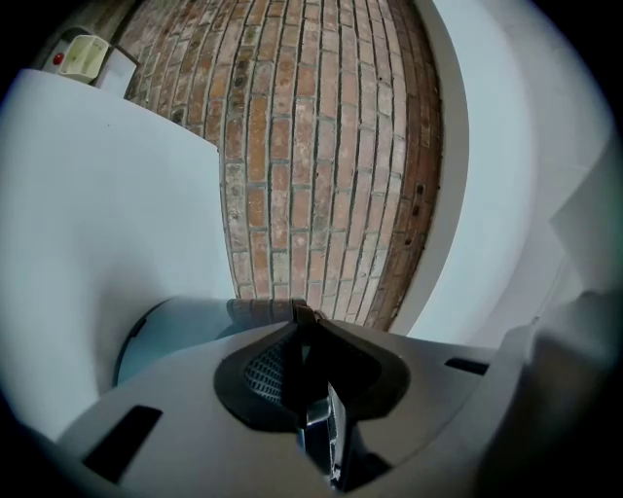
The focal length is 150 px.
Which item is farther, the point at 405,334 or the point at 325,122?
the point at 405,334

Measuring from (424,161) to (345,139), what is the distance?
0.981ft

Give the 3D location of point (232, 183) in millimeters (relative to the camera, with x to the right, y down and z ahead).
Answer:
(-187, -163, 328)

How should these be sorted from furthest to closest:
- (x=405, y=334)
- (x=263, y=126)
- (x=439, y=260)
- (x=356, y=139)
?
(x=405, y=334) > (x=439, y=260) > (x=356, y=139) > (x=263, y=126)

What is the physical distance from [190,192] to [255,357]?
10.81 inches

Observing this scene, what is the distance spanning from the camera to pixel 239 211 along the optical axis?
1.174 ft

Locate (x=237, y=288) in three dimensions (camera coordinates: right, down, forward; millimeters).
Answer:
(-224, 129, 439)

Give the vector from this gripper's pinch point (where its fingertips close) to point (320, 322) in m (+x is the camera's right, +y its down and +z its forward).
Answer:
(0.002, -0.001, -0.012)

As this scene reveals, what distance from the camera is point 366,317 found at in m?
0.59

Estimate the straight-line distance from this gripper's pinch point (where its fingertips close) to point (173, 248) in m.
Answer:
0.22

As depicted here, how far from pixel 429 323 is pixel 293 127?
0.86 m

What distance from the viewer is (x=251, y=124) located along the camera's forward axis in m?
0.28

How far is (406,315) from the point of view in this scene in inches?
20.06

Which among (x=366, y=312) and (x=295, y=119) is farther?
(x=366, y=312)

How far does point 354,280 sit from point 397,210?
27.8 cm

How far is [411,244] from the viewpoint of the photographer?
482 millimetres

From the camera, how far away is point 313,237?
417mm

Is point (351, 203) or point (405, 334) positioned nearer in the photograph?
point (351, 203)

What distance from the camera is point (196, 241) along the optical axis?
0.23m

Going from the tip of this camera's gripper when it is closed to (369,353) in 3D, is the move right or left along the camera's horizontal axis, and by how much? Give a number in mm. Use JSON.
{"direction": "right", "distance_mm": 22}

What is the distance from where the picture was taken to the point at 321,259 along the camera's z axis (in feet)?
1.47

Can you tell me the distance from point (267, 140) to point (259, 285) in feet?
1.35

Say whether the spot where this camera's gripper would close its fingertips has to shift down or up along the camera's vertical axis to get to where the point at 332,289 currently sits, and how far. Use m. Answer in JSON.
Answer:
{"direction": "down", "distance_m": 0.090}

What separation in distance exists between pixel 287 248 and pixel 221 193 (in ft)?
0.76

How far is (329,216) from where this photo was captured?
0.40 metres

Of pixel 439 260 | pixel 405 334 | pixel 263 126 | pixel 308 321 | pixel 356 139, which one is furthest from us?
pixel 405 334

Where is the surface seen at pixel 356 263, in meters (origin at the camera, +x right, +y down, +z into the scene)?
(0.166, 0.049, 0.473)
